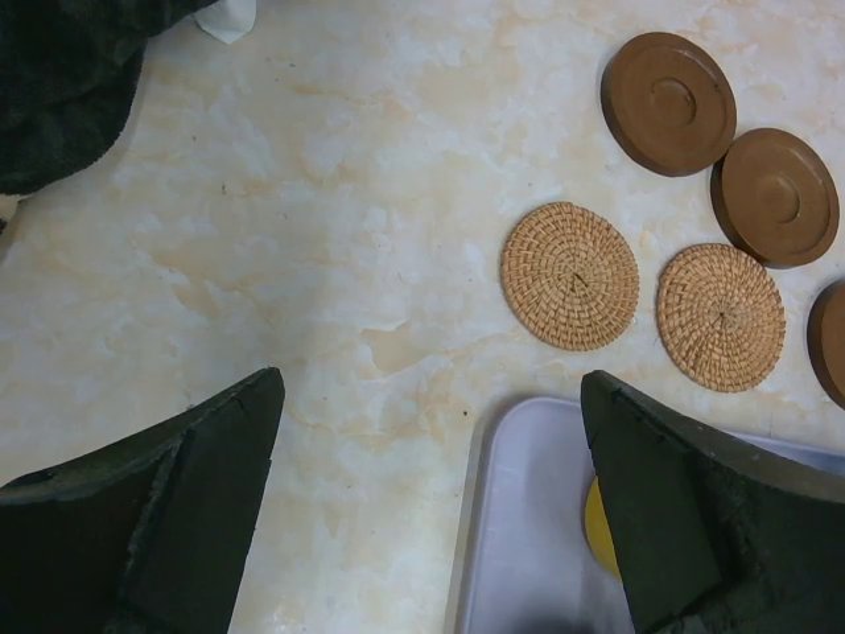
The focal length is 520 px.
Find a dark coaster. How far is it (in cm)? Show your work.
Pixel: (667, 98)
Endpoints: (624, 46), (712, 163)
Size in pixels = √((712 − 624)² + (163 − 46)²) = 146 px
Physical size ≈ 10.7 cm
Depth = focal length × physical size ÷ size in pixels = 520 × 10.7 ÷ 146 = 38.1 cm
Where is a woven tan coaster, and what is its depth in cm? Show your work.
Pixel: (571, 278)
Endpoints: (517, 224), (622, 330)
Size in pixels = √((622 − 517)² + (330 − 224)²) = 149 px
Physical size ≈ 9.9 cm
Depth = focal length × physical size ÷ size in pixels = 520 × 9.9 ÷ 149 = 34.6 cm
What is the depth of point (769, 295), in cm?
37.3
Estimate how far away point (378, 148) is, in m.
0.322
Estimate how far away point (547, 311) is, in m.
0.330
